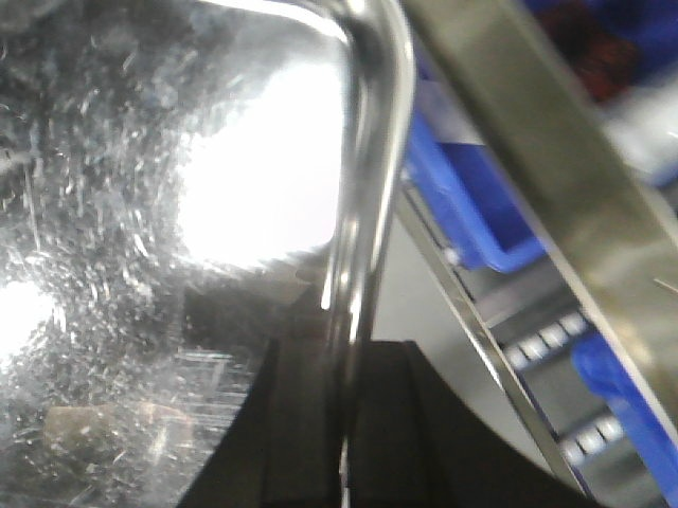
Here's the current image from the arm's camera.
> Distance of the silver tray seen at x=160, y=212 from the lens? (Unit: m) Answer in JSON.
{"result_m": 0.145}
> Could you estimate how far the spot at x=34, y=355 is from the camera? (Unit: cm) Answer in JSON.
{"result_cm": 15.3}
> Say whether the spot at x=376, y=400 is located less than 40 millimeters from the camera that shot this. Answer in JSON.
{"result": false}
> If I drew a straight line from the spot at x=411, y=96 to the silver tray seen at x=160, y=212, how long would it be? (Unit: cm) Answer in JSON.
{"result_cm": 7.4}
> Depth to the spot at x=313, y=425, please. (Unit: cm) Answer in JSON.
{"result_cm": 8.1}
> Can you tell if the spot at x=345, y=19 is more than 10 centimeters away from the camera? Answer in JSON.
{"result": true}
